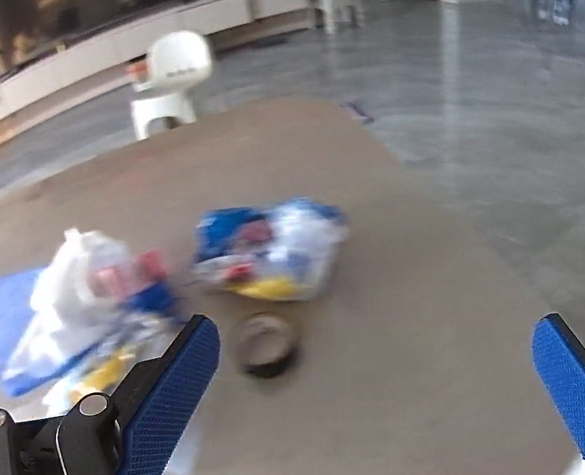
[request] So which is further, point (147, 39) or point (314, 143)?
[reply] point (147, 39)
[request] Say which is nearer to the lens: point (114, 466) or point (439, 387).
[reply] point (114, 466)
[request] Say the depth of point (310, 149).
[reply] roughly 52.0 cm
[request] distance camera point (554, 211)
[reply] roughly 88.8 cm
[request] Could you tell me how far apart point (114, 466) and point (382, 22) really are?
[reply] roughly 320.6 cm
